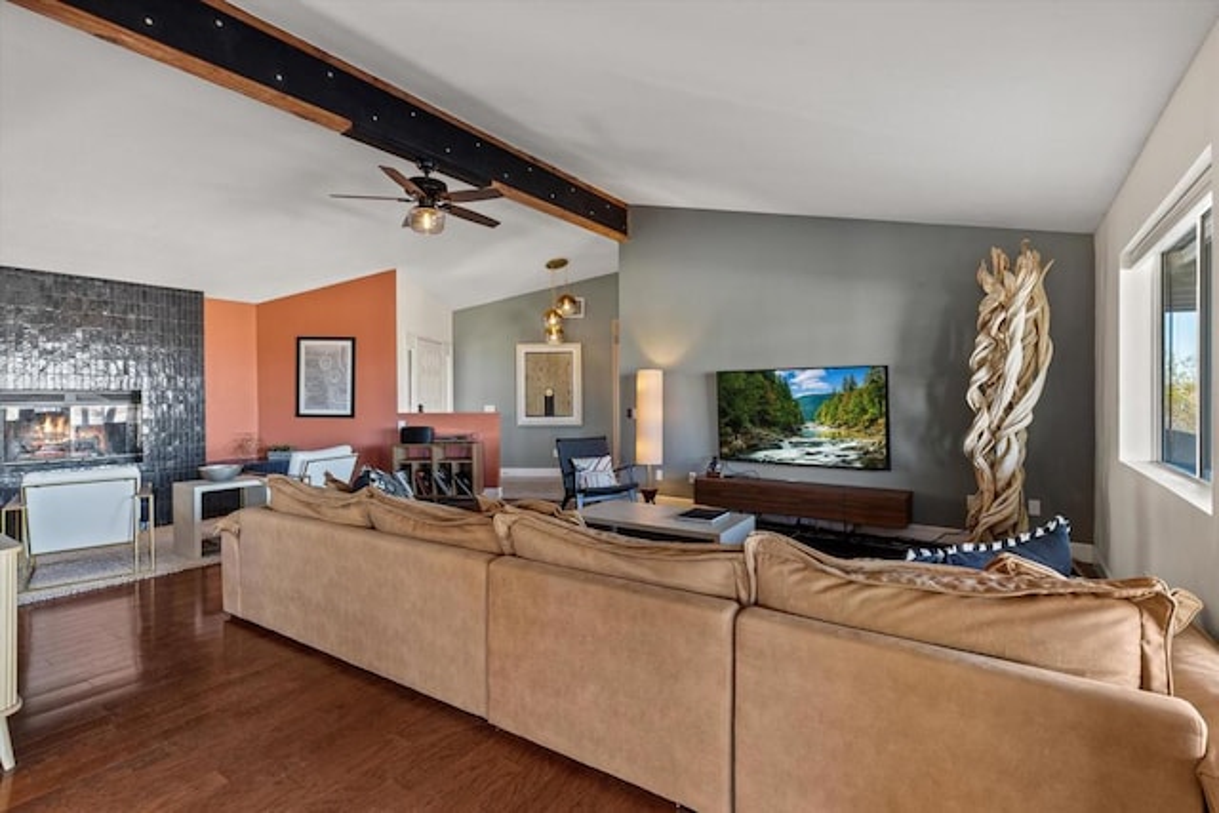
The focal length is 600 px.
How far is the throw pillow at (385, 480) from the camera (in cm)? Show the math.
Opposite edges: (350, 484), (412, 492)
Physical span ≈ 38.2 cm
Span in the image = √((412 - 350)² + (492 - 484)²) = 63 px
Depth = focal length · physical span / span in the image = 600 · 38.2 / 63 = 363.8 cm
